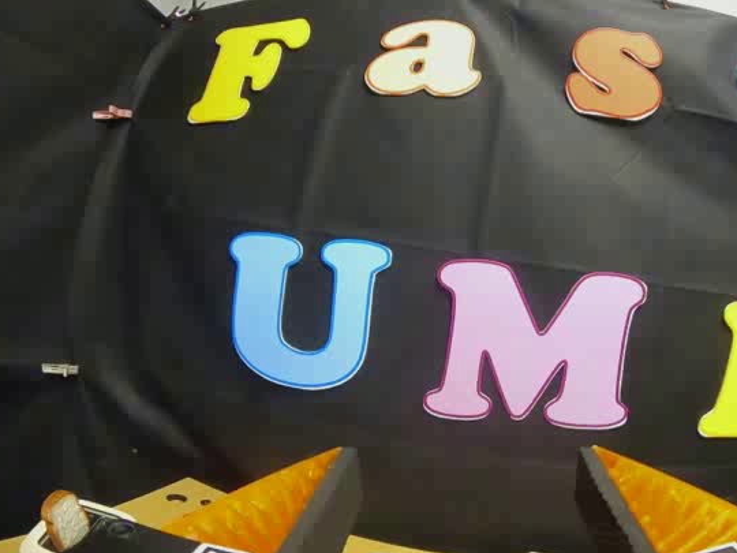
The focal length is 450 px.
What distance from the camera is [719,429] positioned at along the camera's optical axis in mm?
549

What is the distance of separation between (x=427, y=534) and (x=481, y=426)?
0.285 meters

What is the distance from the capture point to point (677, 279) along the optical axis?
0.595 m

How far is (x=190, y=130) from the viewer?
95.2cm

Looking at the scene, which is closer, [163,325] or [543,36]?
[543,36]

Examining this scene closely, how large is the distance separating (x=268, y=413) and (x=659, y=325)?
0.733 meters

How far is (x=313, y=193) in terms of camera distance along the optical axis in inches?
32.18

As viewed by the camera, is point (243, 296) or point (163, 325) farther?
point (163, 325)

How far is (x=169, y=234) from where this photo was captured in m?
0.939

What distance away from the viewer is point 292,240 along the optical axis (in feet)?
2.694

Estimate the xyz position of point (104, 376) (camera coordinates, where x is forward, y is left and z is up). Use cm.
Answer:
(97.1, 69.4, -27.7)

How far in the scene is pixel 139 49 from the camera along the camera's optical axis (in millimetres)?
1075

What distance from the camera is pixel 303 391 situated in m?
0.798

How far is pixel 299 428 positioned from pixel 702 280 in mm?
780

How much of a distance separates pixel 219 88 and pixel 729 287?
1167 mm

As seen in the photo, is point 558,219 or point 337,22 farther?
point 337,22

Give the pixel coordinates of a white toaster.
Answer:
(41, 549)

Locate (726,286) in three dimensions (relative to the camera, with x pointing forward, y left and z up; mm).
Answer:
(563, -581, -18)
